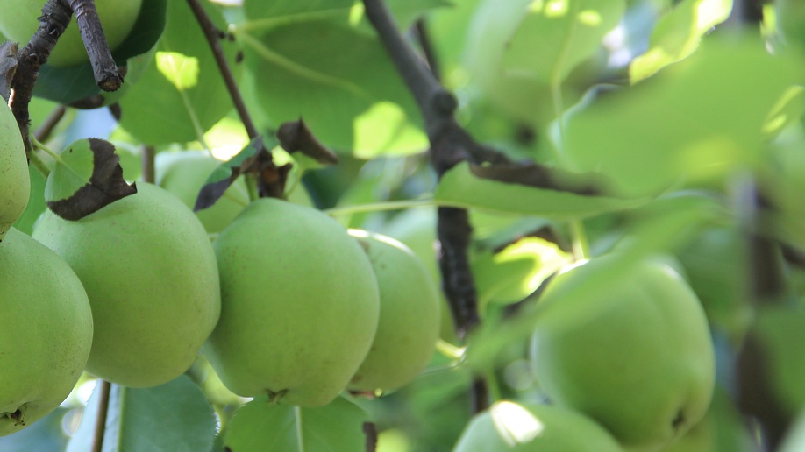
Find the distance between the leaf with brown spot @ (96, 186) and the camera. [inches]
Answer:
Roughly 17.0 inches
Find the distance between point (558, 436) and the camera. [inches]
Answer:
Roughly 20.3 inches
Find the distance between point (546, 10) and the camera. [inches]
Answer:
Roughly 23.1 inches
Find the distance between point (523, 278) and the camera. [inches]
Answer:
Roughly 22.9 inches
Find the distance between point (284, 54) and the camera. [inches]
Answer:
Roughly 23.1 inches
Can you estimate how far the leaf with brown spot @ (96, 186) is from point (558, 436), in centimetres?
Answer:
Roughly 18.9 centimetres
